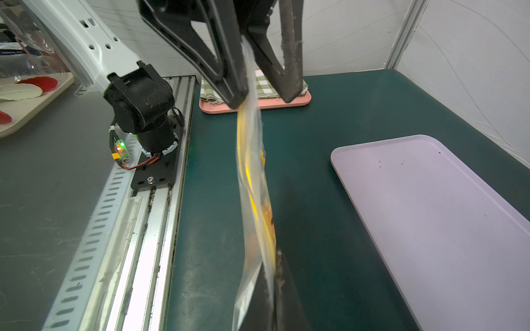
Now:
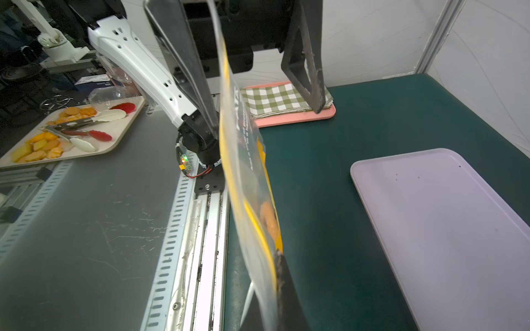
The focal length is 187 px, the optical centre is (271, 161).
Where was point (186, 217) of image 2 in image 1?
[114, 221]
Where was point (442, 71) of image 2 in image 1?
[410, 67]
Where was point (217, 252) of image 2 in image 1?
[158, 268]
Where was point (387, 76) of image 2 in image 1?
[359, 70]
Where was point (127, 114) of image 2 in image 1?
[43, 93]
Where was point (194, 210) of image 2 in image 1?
[128, 212]
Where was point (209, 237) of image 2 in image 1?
[148, 247]
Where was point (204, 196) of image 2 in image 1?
[146, 192]
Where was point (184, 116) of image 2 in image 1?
[112, 75]
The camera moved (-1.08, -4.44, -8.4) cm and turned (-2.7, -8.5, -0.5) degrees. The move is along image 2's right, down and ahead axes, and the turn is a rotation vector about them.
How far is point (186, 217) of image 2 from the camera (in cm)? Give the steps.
In image 1: (114, 221)
Lens distortion: small
Corrected for the turn = (114, 221) rotated by (2.7, 8.5, 0.5) degrees = (158, 205)
Parallax in x = 158 - 186 = -28 px
Pixels from centre = 158 - 271 = -113 px
Depth = (focal length * move right - pixels from centre * move ahead) / parallax = (187 * (-1.08) - (-113) * (-8.4)) / (-28) = (-201.96 - 949.2) / (-28) = -1151.16 / (-28) = 41.1 cm
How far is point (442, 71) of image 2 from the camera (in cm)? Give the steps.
In image 1: (410, 67)
Lens distortion: small, but non-square pixels can throw off triangulation
Depth by eye ~ 64.7 cm
